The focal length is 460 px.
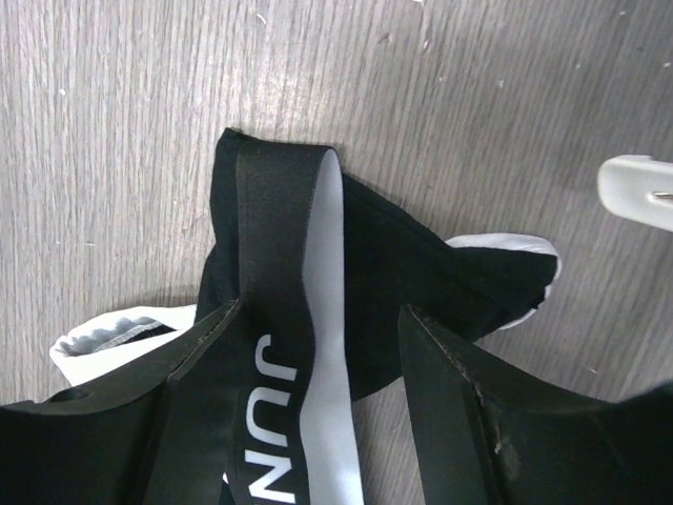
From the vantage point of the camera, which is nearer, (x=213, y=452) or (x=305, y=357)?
(x=213, y=452)

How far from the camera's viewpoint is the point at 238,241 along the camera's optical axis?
149mm

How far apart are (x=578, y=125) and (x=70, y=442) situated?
157 millimetres

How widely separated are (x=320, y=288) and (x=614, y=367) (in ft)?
0.382

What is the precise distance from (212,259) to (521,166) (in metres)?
0.109

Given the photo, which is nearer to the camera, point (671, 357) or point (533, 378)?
point (533, 378)

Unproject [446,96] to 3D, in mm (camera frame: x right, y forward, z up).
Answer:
(35, 147, 50)

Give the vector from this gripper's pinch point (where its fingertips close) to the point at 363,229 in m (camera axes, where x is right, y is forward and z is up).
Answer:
(0.014, 0.005, 0.027)

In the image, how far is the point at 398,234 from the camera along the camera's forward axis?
0.153 metres

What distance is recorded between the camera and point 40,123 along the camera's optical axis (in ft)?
0.530

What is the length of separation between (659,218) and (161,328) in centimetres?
16.7

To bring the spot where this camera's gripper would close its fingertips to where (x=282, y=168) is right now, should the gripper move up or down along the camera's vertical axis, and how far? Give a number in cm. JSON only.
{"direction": "up", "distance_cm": 4.5}

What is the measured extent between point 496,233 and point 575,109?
0.046 meters

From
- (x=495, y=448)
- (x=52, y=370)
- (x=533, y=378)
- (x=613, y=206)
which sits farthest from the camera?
(x=52, y=370)

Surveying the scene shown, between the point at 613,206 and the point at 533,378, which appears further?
the point at 613,206

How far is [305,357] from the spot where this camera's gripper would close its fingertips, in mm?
15

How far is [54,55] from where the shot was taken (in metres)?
0.154

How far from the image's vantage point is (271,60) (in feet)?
0.488

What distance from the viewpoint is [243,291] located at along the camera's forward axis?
146mm

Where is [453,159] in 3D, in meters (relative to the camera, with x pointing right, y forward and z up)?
(0.039, 0.153, 0.031)

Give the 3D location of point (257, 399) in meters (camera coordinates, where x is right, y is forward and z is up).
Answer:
(-0.026, 0.147, -0.048)

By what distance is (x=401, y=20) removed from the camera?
0.142 metres

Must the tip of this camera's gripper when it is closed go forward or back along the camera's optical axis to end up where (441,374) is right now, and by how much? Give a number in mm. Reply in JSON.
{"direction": "back", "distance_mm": 57}

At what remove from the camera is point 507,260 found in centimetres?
15.1

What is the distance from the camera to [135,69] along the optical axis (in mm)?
153

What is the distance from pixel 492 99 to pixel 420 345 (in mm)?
85

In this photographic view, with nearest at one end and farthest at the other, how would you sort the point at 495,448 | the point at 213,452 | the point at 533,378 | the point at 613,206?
1. the point at 495,448
2. the point at 533,378
3. the point at 213,452
4. the point at 613,206
